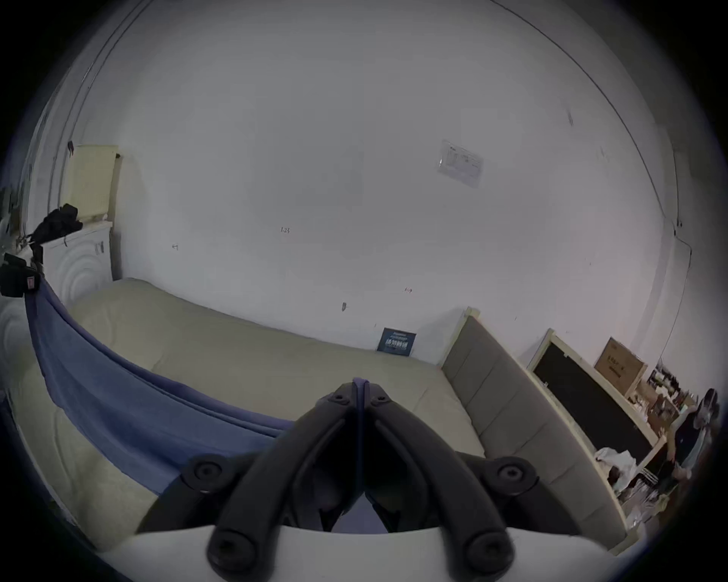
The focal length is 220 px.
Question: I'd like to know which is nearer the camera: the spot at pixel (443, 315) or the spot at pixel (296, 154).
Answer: The spot at pixel (296, 154).

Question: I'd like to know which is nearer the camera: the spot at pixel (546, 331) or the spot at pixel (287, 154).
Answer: The spot at pixel (287, 154).

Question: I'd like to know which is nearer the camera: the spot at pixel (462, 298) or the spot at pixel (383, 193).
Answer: The spot at pixel (383, 193).

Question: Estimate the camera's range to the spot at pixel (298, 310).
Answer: About 0.994 m.

